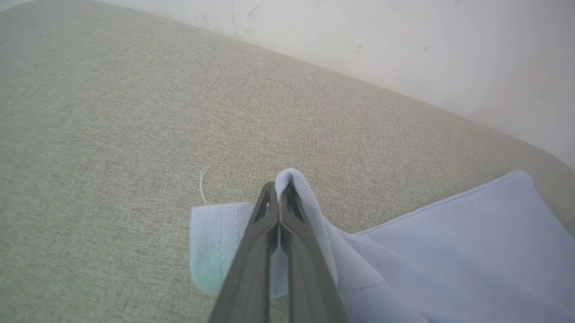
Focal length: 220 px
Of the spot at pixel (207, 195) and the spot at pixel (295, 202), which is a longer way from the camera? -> It's the spot at pixel (207, 195).
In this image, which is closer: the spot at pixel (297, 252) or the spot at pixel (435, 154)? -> The spot at pixel (297, 252) is nearer the lens.
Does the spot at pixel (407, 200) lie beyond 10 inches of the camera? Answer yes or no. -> no
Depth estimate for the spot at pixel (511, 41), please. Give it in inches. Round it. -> I'd estimate 16 inches.
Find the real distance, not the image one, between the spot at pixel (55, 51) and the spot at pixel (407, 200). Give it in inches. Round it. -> It comes to 16 inches.
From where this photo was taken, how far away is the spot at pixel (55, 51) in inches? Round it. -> 9 inches from the camera.
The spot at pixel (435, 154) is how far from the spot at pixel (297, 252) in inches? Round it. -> Close to 11 inches.
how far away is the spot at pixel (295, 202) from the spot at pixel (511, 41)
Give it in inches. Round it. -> Looks like 24 inches.
